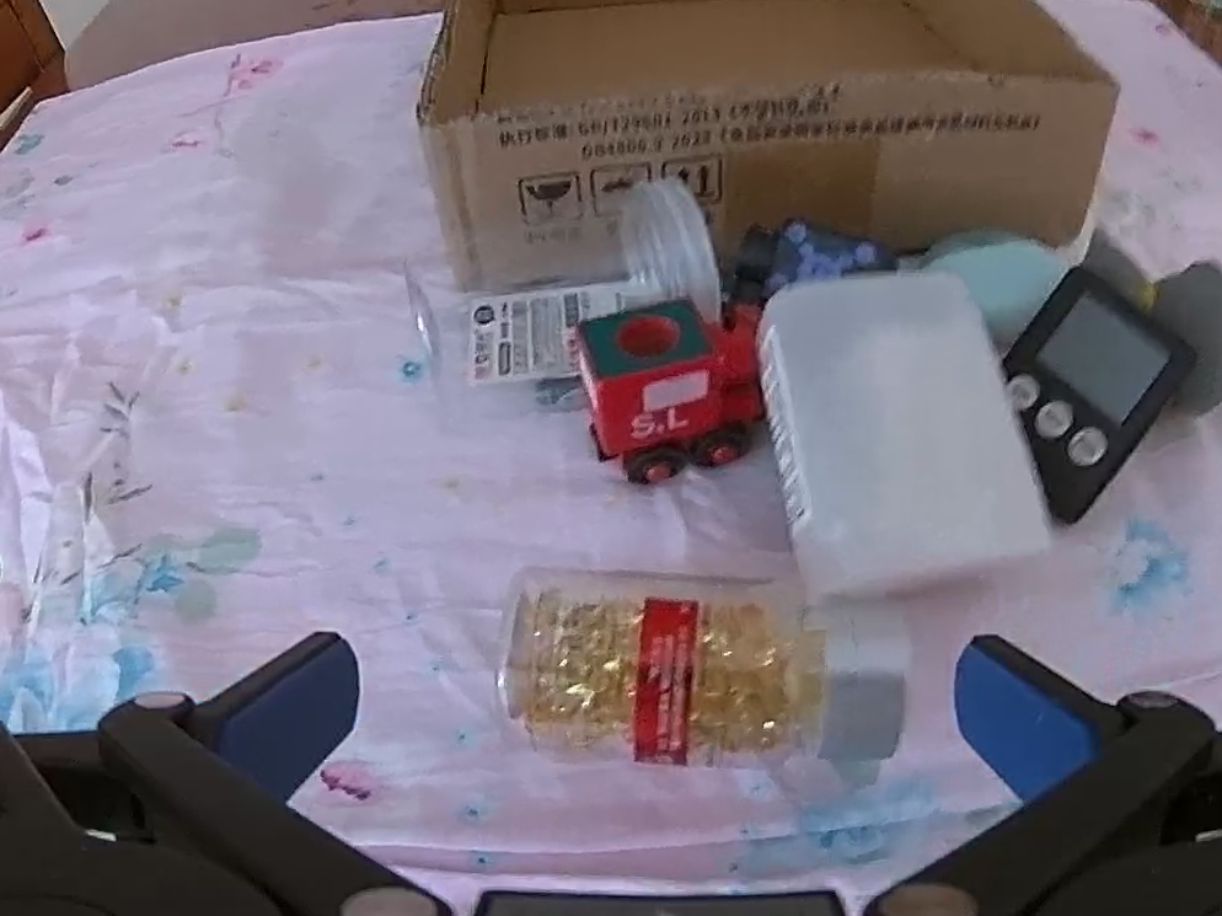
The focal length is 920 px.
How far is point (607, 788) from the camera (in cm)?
21.4
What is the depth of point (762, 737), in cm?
19.6
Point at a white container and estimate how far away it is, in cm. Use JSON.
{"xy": [904, 456], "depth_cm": 23.2}
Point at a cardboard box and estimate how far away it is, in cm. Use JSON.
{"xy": [802, 101], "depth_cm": 28.4}
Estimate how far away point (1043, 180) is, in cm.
31.8
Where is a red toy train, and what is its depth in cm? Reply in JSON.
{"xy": [671, 379], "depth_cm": 24.8}
